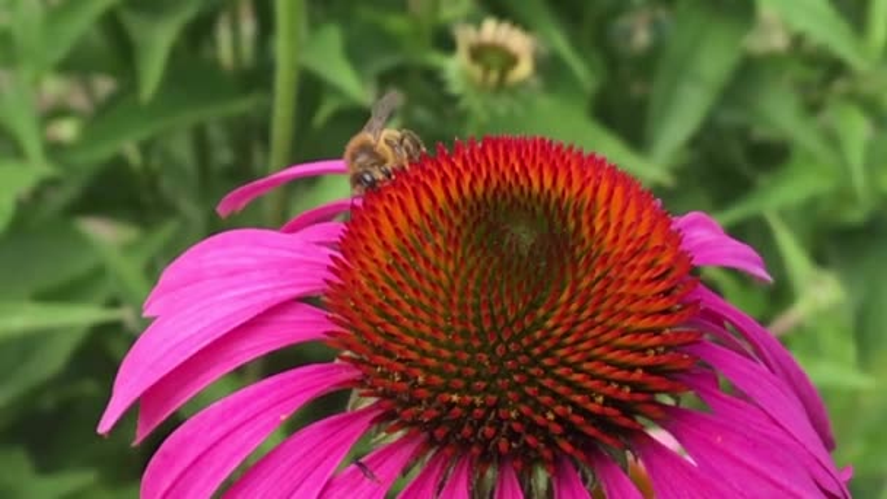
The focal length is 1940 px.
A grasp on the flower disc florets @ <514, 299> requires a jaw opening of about 3.6 centimeters.
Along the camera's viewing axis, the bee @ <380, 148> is 21.0 centimeters out.
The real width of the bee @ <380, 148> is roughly 0.7 centimeters.
